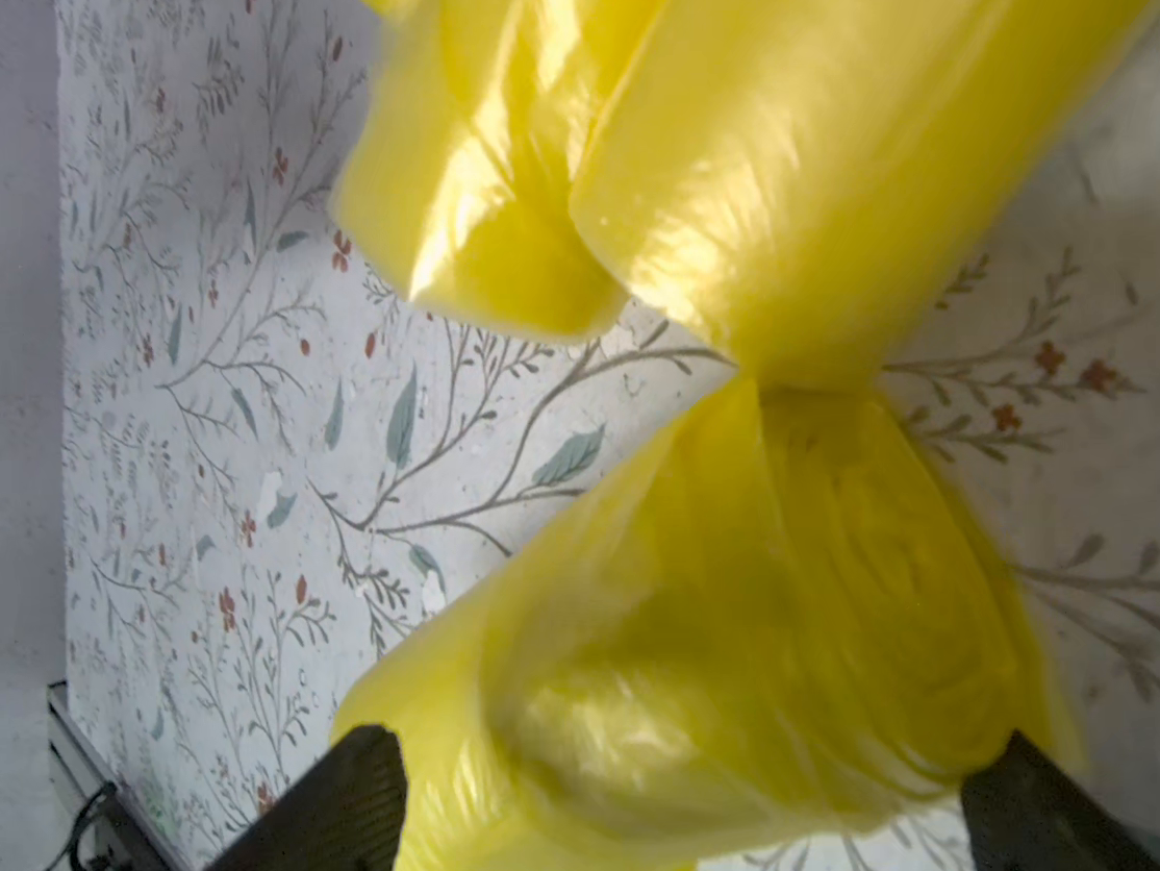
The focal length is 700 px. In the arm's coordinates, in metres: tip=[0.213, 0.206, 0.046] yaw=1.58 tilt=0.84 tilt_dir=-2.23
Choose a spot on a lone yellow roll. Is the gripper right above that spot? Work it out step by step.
Lone yellow roll: at (717, 657)
Spot straight below the gripper: (685, 771)
Gap right in the picture ≈ 0.007 m
Gap up in the picture ≈ 0.017 m
Picture right, in the arm's axes = (cos(yaw), sin(yaw)) = (cos(1.58), sin(1.58)) = (-0.009, 1.000)
Picture up, in the arm's axes = (-sin(yaw), cos(yaw)) = (-1.000, -0.009)
Move = gap right · picture right + gap up · picture up = 0.007 · (-0.009, 1.000) + 0.017 · (-1.000, -0.009) = (-0.017, 0.007) m
New position = tip + move = (0.213, 0.206) + (-0.017, 0.007) = (0.196, 0.213) m
Distance to move = √((-0.017)² + 0.007²) = 0.018 m
Lined up (within 0.02 m)? 0.018 < 0.02, so yes
